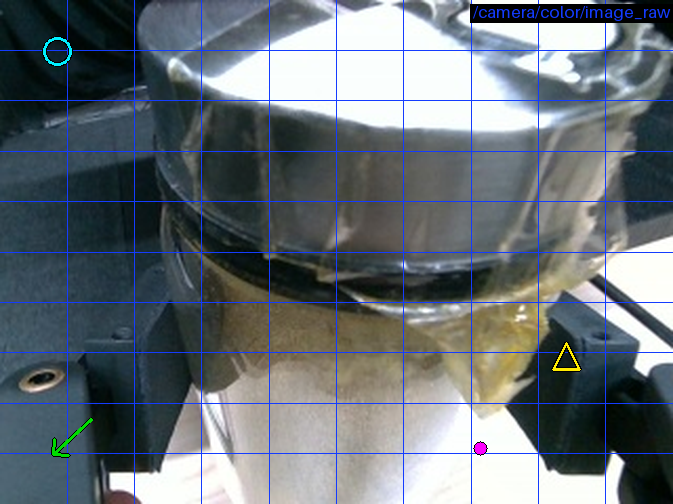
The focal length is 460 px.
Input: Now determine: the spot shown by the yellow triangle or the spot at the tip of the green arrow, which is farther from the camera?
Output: The spot shown by the yellow triangle is further away.
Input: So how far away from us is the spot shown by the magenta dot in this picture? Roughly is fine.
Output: Estimated at 0.27m.
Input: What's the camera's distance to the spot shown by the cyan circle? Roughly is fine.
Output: Looks like 1.75m.
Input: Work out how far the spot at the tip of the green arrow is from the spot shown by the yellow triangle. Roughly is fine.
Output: Estimated: 0.08m.
